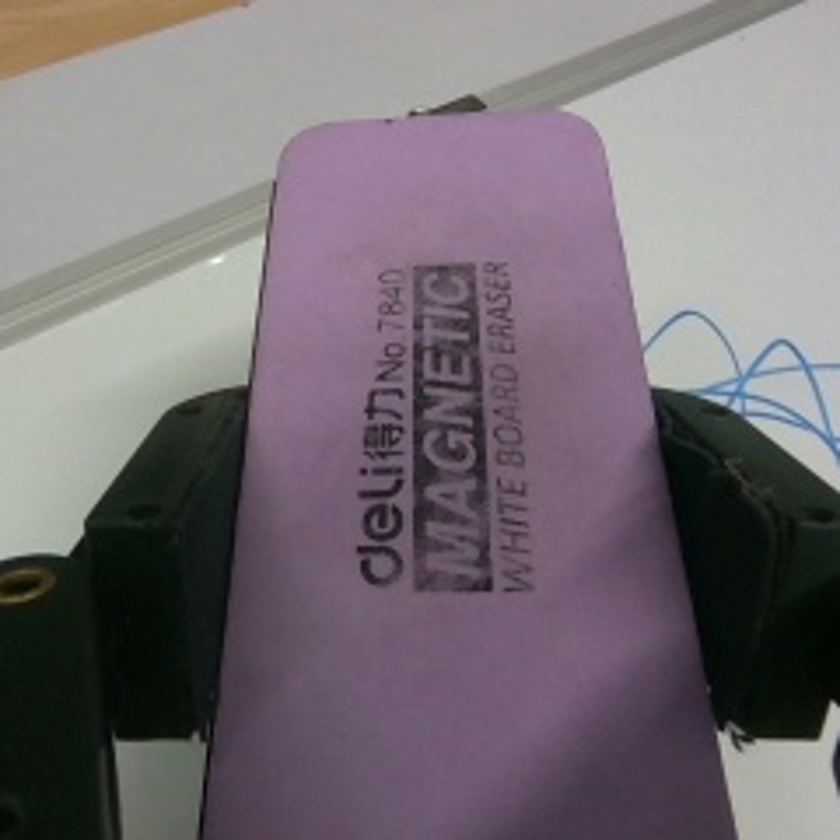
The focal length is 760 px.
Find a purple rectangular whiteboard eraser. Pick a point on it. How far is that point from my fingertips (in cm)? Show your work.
Where the fingertips would meet: at (436, 471), depth ≈ 11.4 cm
Purple rectangular whiteboard eraser: at (467, 684), depth ≈ 7.5 cm
Ahead = object depth - fingertip depth = 7.5 - 11.4 = -3.9 cm
Right of the fingertips ≈ 0.0 cm
Down from the fingertips ≈ 1.8 cm
Total distance = √(ahead² + right² + down²) = √((-3.9)² + 0.0² + 1.8²) = 4.3 cm
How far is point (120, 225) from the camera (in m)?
0.226
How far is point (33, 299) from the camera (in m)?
0.199
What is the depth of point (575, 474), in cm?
8.3
